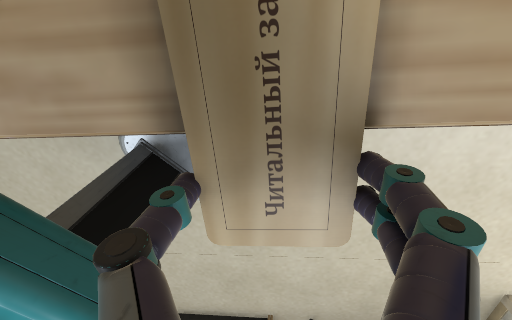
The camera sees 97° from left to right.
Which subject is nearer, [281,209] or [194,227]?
[281,209]

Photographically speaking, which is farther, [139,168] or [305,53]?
[139,168]

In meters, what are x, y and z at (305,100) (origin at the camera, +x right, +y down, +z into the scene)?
(0.021, -0.025, 0.094)

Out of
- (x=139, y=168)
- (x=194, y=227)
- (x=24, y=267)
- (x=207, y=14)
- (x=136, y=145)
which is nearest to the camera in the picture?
(x=207, y=14)

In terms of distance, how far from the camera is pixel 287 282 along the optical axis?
1546 millimetres

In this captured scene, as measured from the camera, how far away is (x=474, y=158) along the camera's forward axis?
101.6 cm

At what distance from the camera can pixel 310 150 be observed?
0.339ft

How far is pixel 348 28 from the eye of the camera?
3.24 inches

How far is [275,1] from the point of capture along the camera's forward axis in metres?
0.081

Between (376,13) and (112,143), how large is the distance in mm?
1301

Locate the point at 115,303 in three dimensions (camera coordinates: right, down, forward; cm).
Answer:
(-3.6, 3.7, 5.8)

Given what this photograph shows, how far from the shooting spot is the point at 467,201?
44.30 inches

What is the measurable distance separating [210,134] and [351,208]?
0.079 metres

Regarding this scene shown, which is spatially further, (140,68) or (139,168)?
(139,168)

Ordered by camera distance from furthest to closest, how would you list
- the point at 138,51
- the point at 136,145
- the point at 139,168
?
1. the point at 136,145
2. the point at 139,168
3. the point at 138,51

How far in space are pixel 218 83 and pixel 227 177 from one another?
4.5 centimetres

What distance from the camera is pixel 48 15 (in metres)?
0.103

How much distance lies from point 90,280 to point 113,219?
397 millimetres

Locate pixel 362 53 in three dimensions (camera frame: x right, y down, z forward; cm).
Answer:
(4.0, -4.0, 8.5)

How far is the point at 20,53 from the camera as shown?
0.112 metres

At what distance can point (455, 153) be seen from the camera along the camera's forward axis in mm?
1012

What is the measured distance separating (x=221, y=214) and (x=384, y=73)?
0.347 ft

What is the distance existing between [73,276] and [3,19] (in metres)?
0.226
